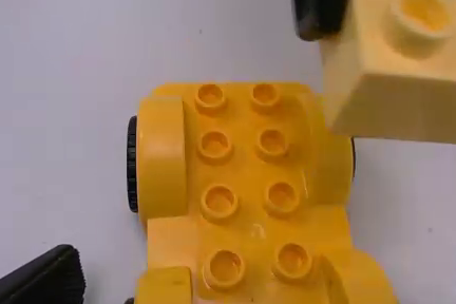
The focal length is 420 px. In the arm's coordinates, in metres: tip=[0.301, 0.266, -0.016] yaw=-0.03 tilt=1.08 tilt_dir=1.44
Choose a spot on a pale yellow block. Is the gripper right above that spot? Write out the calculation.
Pale yellow block: at (445, 107)
Spot straight below the gripper: (270, 266)
Error right in the image ≈ 0.018 m
Error up in the image ≈ 0.011 m
Image right, in the arm's axes = (cos(yaw), sin(yaw)) = (cos(-0.03), sin(-0.03)) = (1.000, -0.030)
Image up, in the arm's axes = (-sin(yaw), cos(yaw)) = (0.030, 1.000)
Move = error right × image right + error up × image up = 0.018 × (1.000, -0.030) + 0.011 × (0.030, 1.000) = (0.018, 0.010) m
Goal = tip + move = (0.301, 0.266) + (0.018, 0.010) = (0.319, 0.276) m
Distance to move = √(0.018² + 0.010²) = 0.021 m
Lined up (within 0.02 m)? 0.021 ≥ 0.02, so no
